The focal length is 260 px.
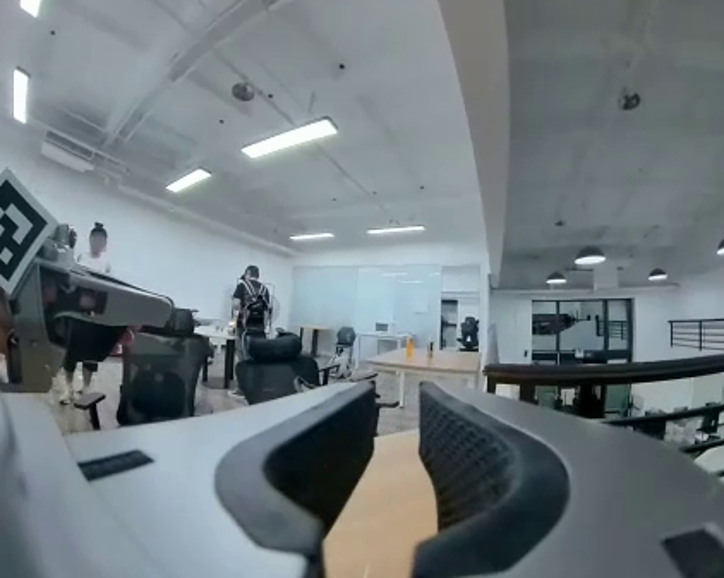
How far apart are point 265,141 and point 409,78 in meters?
1.63

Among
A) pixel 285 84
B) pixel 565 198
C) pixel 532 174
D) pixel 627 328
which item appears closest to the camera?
pixel 285 84

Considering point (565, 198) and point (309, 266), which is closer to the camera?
point (565, 198)

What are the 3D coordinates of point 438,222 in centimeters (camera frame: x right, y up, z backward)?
(169.2, 148.7, -546.8)

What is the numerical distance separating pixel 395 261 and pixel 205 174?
4.05 metres

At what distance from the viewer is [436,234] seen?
549.2cm

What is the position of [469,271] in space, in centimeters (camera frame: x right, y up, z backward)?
(238.2, 35.2, -544.5)

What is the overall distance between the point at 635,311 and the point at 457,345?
183.23 inches

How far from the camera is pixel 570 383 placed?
2.602 ft

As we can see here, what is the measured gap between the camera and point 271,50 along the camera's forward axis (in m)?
1.92

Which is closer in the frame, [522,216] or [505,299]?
[522,216]

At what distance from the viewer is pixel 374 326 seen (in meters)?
5.35

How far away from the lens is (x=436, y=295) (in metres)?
5.39

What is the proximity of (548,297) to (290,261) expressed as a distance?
6.69 m

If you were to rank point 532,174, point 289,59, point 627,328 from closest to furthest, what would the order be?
1. point 289,59
2. point 532,174
3. point 627,328

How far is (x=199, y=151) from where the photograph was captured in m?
3.78

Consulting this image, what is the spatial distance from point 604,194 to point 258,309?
587.2 centimetres

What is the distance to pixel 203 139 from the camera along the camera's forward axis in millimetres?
3453

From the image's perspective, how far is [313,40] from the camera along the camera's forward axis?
70.45 inches

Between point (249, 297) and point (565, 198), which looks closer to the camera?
point (249, 297)

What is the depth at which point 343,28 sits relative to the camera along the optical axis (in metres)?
1.65

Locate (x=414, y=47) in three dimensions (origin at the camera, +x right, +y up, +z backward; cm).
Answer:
(41.0, 222.5, -175.6)

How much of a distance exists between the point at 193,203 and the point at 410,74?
4.81 meters
